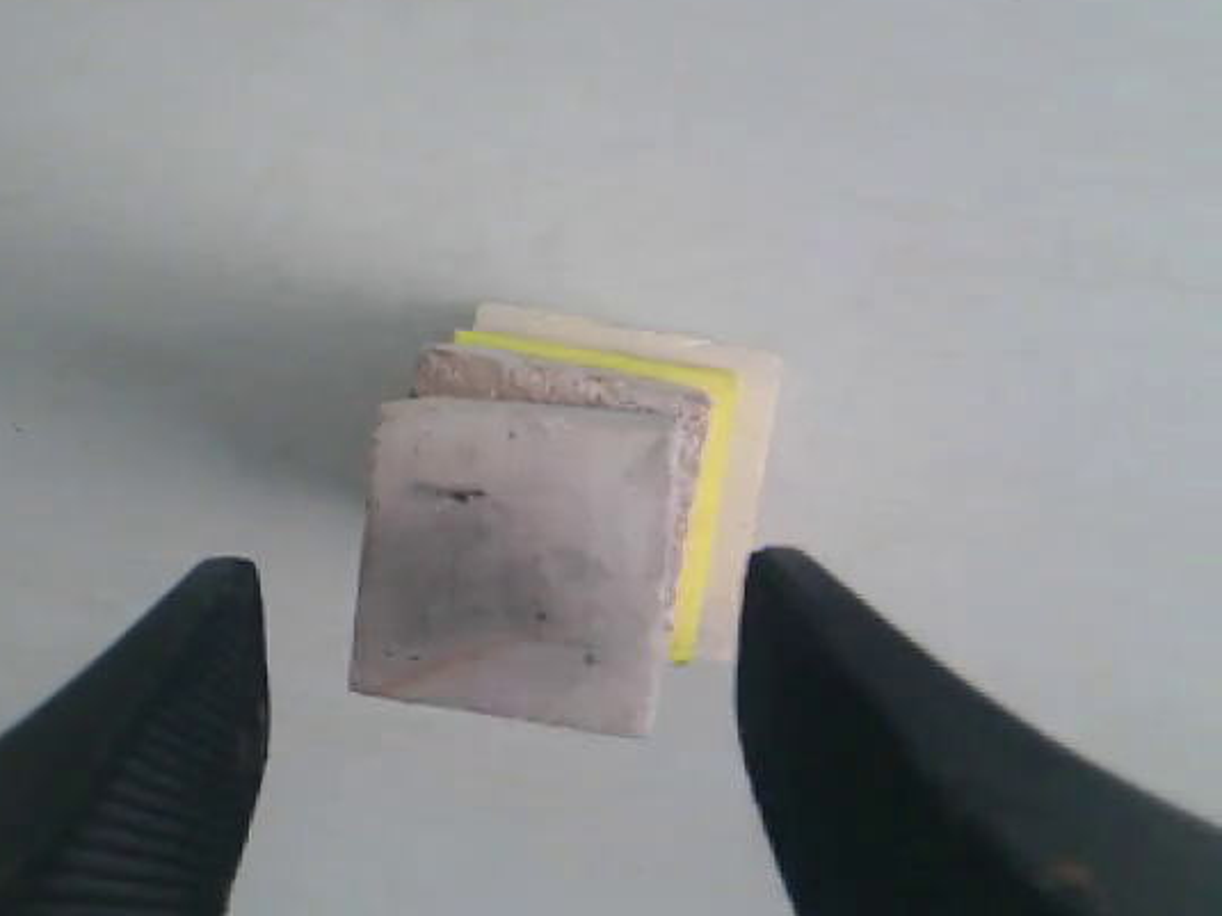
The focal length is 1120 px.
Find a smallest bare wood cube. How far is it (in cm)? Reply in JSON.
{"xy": [515, 567], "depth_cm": 14.3}
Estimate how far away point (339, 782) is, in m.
0.388
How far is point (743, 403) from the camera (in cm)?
28.2
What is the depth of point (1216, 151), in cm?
33.3
